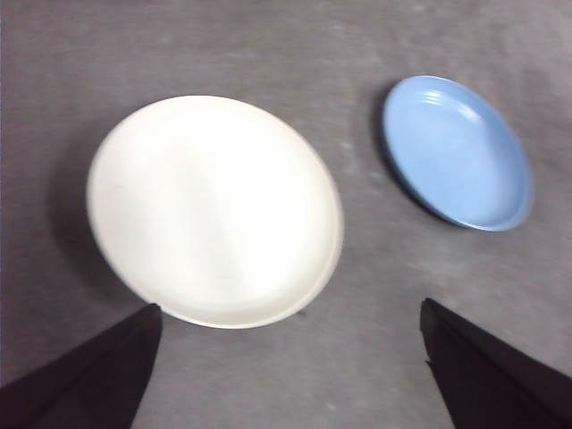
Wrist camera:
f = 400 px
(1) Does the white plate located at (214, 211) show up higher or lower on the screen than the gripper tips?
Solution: Higher.
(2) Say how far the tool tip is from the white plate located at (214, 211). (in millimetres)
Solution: ~238 millimeters.
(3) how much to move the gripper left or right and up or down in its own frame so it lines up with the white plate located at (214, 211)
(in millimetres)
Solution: 68 millimeters left and 48 millimeters down.
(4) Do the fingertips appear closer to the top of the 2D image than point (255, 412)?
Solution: Yes.
